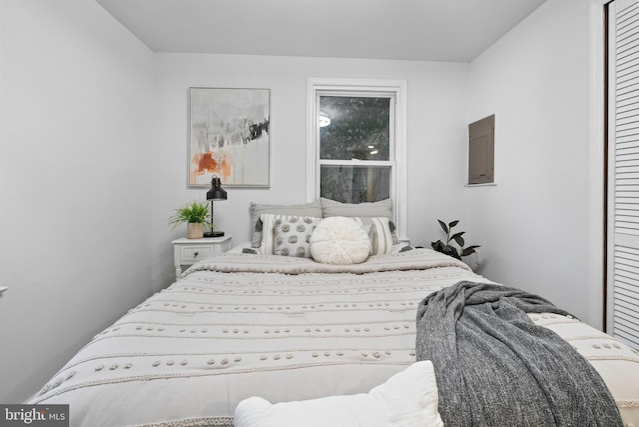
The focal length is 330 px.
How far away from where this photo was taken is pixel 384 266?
1.86 meters

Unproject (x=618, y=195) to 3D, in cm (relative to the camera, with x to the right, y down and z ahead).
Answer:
(170, -10, 185)

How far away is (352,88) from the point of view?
3186 millimetres

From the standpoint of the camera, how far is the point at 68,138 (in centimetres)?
202

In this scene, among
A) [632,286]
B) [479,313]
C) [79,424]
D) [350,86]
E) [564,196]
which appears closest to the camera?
[79,424]

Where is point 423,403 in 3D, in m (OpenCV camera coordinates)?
(0.21, 0.38, 0.65)

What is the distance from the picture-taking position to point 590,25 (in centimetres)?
194

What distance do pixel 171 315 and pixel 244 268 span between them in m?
0.67

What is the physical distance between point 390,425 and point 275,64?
3.14m

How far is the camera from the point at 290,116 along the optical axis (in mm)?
3148

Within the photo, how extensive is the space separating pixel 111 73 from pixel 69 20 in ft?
1.46

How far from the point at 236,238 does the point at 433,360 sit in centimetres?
256

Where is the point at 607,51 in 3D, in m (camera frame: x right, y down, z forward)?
(1.69, -0.95, 1.91)

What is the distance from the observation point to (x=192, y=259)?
2691 millimetres

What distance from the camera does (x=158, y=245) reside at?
308 centimetres

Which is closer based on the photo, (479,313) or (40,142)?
(479,313)

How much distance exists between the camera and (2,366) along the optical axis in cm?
161

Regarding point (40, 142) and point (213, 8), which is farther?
point (213, 8)

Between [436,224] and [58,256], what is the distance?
308 centimetres

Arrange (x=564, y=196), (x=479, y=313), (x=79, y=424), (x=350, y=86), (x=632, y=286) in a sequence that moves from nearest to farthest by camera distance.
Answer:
(x=79, y=424) → (x=479, y=313) → (x=632, y=286) → (x=564, y=196) → (x=350, y=86)

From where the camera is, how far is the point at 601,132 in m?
1.92

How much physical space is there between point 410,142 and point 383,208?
883 millimetres

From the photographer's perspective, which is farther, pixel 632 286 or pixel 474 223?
pixel 474 223
